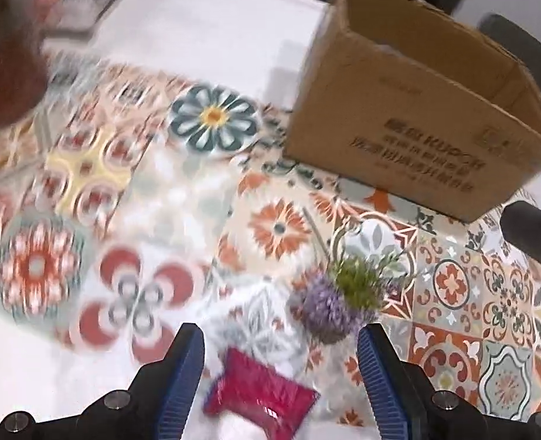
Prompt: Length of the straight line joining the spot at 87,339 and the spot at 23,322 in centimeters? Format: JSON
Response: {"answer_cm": 5.7}

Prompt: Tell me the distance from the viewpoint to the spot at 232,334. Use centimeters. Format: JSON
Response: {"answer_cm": 26.2}

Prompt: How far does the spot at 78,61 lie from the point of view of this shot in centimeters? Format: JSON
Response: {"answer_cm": 35.3}

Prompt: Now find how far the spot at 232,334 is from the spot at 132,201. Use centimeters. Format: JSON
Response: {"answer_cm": 13.9}

